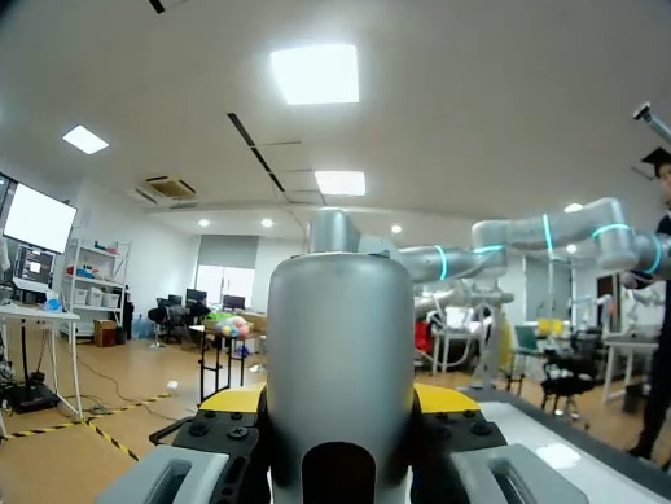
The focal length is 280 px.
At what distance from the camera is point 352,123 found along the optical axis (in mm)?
2343

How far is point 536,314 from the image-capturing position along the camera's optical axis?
14.114ft

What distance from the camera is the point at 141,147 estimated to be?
2.511m

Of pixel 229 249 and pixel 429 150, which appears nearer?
pixel 429 150

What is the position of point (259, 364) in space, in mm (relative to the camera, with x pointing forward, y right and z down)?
(4082, -1248, 1817)

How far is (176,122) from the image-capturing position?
2196 millimetres

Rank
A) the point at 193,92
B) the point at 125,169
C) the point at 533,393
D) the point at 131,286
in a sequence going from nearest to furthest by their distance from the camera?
1. the point at 193,92
2. the point at 533,393
3. the point at 125,169
4. the point at 131,286

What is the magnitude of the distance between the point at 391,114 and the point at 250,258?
4056 millimetres

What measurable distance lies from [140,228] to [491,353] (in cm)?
576.3

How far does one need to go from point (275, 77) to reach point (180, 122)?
1163 mm

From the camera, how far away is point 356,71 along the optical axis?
164.3 cm

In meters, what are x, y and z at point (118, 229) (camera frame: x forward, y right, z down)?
(3.791, -3.902, -0.467)

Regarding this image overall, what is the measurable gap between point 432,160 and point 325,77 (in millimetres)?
1575

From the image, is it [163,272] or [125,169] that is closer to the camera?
[125,169]

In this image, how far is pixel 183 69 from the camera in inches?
60.94

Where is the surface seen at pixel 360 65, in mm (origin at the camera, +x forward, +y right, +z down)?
(1649, 168, -1357)

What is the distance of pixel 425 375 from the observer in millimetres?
3825

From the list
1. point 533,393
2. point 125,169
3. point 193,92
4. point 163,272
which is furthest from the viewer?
point 163,272

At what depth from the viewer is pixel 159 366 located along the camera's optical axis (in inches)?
111.62

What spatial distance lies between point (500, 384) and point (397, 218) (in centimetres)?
292.3

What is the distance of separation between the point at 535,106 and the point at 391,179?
1.994m

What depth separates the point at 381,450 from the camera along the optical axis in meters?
0.065

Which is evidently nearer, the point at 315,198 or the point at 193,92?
the point at 193,92
